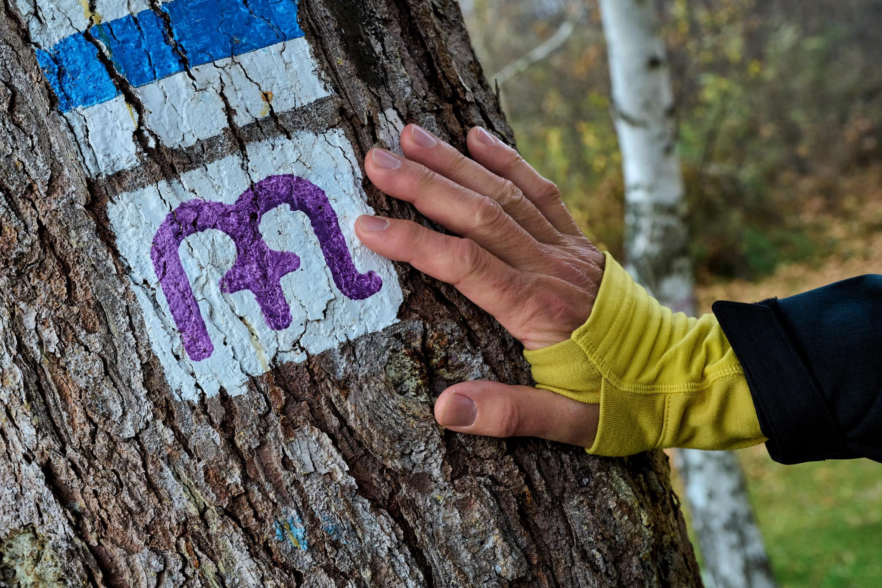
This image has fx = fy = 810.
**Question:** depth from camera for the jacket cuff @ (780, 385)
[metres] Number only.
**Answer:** 0.385

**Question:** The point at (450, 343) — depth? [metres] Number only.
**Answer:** 0.372

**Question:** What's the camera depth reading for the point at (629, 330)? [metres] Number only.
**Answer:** 0.390

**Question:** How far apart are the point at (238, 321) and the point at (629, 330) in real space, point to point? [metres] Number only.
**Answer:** 0.183

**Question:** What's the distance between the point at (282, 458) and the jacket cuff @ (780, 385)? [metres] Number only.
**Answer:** 0.235

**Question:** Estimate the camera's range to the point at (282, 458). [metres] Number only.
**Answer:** 0.360

